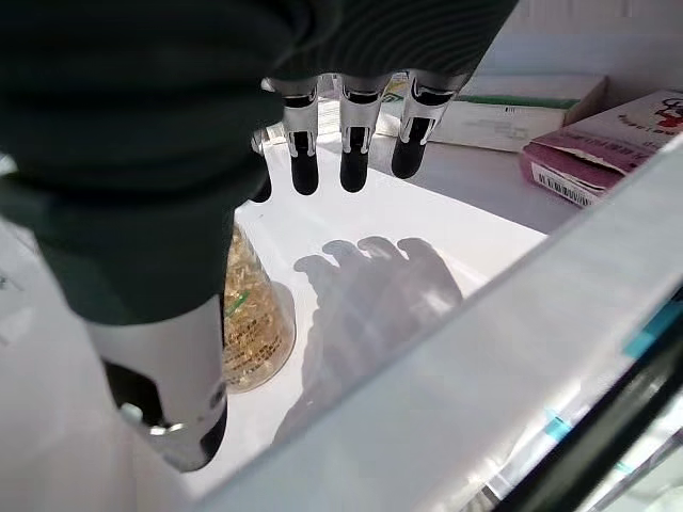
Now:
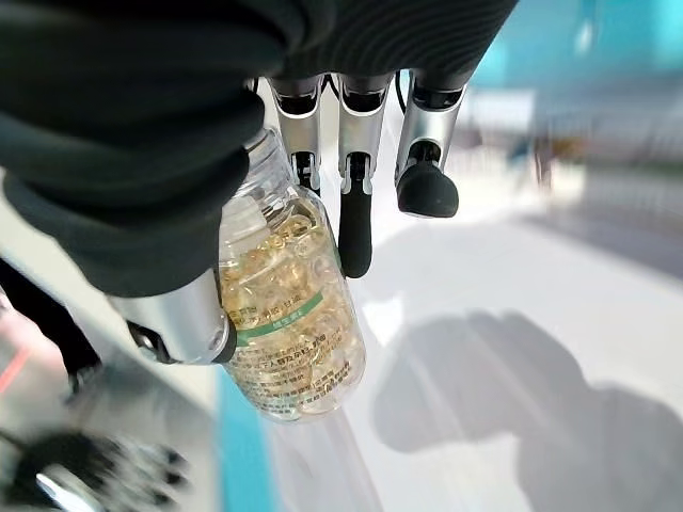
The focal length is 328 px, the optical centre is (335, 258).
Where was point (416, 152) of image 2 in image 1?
on the gripper
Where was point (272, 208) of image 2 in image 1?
moved
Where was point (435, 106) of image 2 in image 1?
on the gripper
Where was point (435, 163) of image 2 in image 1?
moved
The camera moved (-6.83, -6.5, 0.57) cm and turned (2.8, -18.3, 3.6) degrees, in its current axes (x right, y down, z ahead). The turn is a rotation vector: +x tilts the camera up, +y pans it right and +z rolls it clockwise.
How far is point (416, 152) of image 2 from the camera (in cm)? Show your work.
Same point in image 1: it moves with the camera, so can't triangulate
Depth by eye ≈ 12.3 cm
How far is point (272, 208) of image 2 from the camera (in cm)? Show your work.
Same point in image 1: it moved, so can't triangulate
Depth by eye ≈ 9.3 cm
